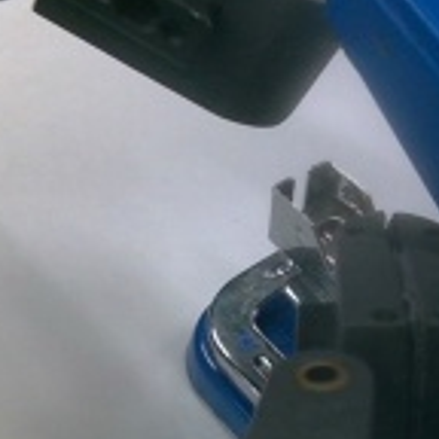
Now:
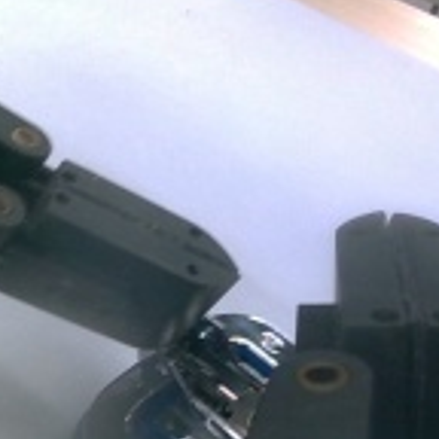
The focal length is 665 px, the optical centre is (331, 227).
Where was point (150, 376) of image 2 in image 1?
[263, 279]
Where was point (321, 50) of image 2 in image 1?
out of view
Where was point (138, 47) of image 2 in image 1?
out of view
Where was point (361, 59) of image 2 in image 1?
out of view
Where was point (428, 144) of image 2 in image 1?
out of view
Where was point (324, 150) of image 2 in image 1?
out of view
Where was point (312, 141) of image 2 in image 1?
hidden
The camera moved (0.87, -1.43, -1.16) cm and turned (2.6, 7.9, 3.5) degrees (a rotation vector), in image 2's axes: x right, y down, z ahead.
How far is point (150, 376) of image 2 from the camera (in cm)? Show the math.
Match in image 1: (263, 279)
Lens distortion: small
Corrected for the turn = (263, 279) rotated by (-2.6, -7.9, -3.5) degrees = (172, 318)
Shift in y = 318 - 376 = -58 px
Pixels from centre = 318 - 227 = 91 px
Depth = (focal length · move down - pixels from centre · move ahead) / shift = (665 · (-1.43) - 91 · (-1.16)) / (-58) = (-950.95 - (-105.56)) / (-58) = -845.39 / (-58) = 14.6 cm
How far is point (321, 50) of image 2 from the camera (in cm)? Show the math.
Match in image 1: out of view, so can't triangulate
Depth by eye ≈ 31.2 cm
